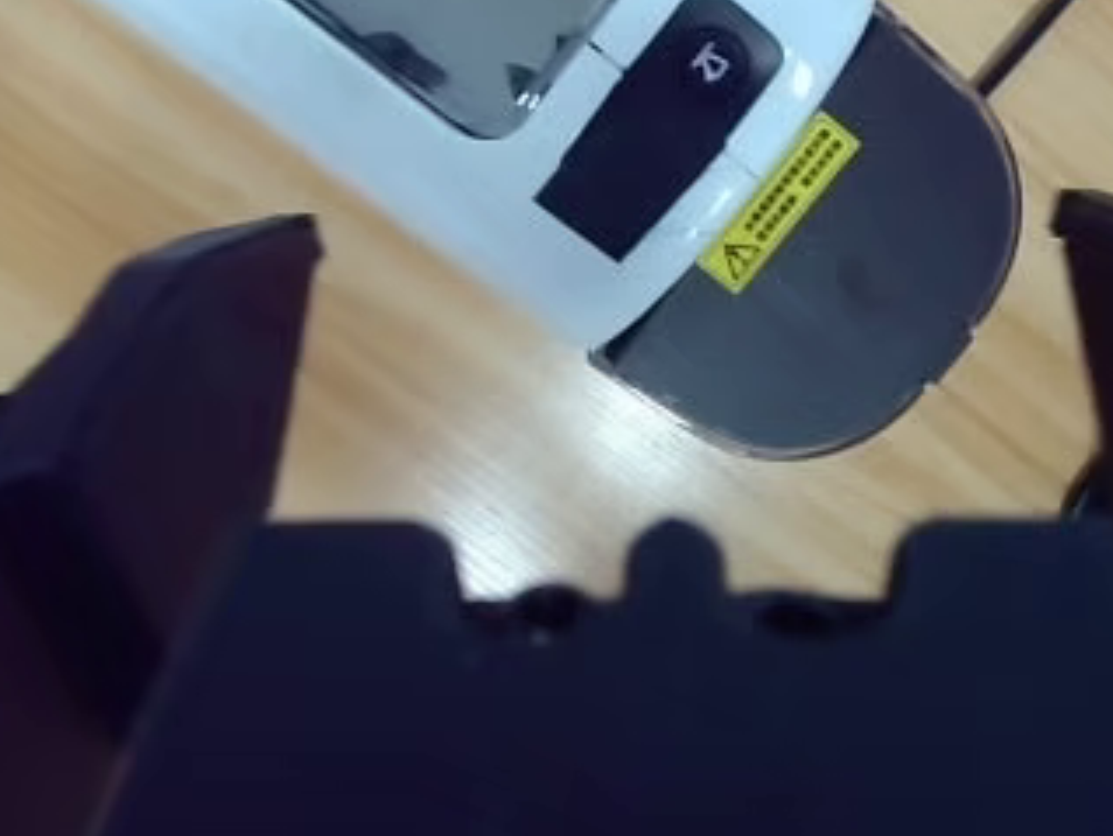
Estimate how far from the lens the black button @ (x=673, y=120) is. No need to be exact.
Estimated at 0.18 metres.
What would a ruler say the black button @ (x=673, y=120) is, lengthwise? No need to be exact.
About 0.05 metres.
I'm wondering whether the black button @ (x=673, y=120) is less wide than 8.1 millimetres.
no
